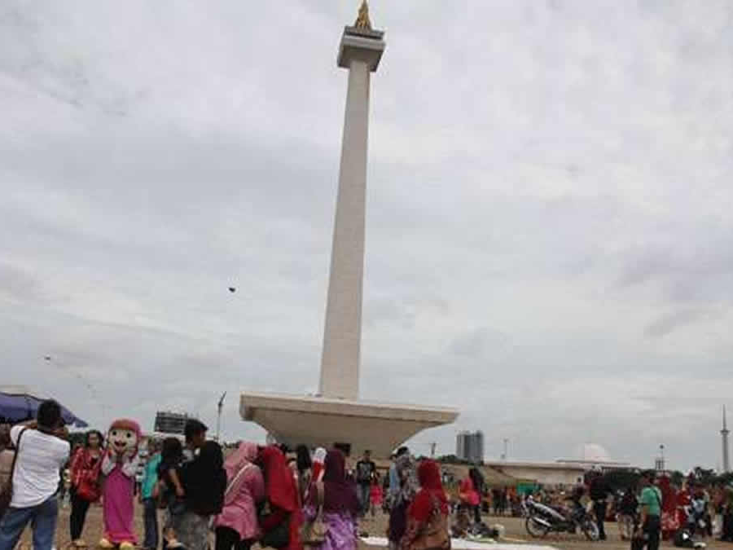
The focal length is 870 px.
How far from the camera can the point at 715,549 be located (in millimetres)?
18219

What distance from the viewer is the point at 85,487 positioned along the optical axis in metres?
10.1

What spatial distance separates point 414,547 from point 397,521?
1454mm

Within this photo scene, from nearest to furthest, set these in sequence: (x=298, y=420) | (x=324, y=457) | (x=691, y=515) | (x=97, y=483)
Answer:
(x=324, y=457) < (x=97, y=483) < (x=691, y=515) < (x=298, y=420)

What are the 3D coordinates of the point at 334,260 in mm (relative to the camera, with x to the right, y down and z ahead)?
(-1303, -593, 34853)

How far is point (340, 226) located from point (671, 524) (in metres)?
20.7

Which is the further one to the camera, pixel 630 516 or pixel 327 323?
pixel 327 323

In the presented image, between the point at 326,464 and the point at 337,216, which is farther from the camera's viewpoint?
the point at 337,216

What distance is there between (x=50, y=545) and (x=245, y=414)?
2553 centimetres

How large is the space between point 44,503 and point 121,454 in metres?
3.10

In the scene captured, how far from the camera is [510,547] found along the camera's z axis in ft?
48.1

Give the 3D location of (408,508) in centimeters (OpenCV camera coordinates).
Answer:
(37, 208, 775)

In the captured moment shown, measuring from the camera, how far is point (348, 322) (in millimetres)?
34693

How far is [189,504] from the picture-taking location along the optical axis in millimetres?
6822

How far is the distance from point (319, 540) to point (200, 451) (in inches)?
61.6

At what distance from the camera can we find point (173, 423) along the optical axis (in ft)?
183

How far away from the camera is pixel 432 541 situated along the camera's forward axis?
7.16m

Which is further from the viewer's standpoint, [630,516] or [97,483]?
[630,516]

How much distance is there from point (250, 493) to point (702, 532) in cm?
1786

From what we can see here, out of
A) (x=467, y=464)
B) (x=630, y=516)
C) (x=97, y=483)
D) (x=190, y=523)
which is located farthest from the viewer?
(x=467, y=464)

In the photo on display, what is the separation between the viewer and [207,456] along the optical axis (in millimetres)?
6864

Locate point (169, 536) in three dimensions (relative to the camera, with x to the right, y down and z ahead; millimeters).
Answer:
(-1582, 2103, 6896)

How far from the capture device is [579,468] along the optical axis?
67827 mm
